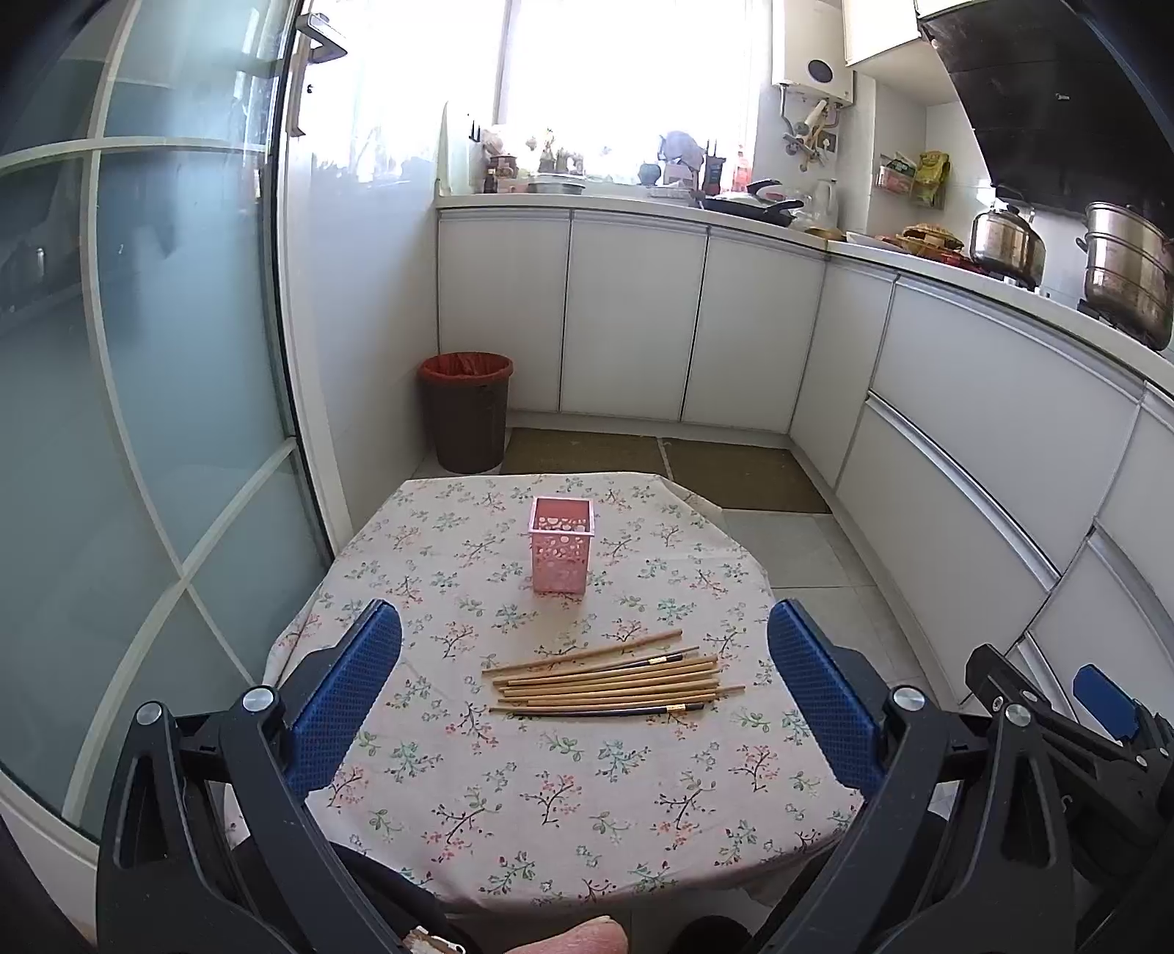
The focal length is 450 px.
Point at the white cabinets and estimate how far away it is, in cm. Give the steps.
Location: (632, 316)
Edge pixels: (564, 311), (695, 323)
Apparent size = √((695 - 564)² + (323 - 311)²) = 132 px
True size ≈ 39.5 cm
Depth = focal length × true size / apparent size = 450 × 39.5 / 132 = 134.7 cm
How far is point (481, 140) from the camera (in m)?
1.353
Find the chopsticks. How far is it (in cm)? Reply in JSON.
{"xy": [613, 679], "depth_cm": 45.3}
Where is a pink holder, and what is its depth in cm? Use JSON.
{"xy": [562, 545], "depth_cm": 52.4}
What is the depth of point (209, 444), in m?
0.329
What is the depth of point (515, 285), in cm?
124.3
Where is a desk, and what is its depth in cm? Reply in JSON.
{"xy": [558, 800], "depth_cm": 33.2}
